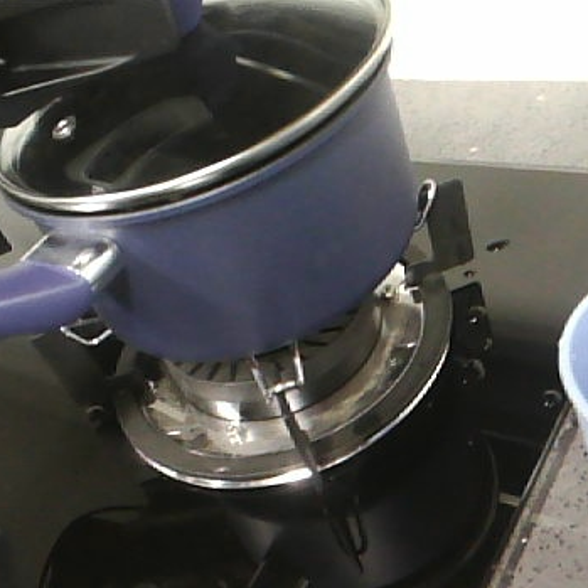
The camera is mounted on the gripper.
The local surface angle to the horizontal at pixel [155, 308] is 88 degrees.
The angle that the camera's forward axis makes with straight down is 53 degrees.
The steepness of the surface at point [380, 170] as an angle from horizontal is 88 degrees.
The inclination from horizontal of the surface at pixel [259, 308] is 89 degrees.
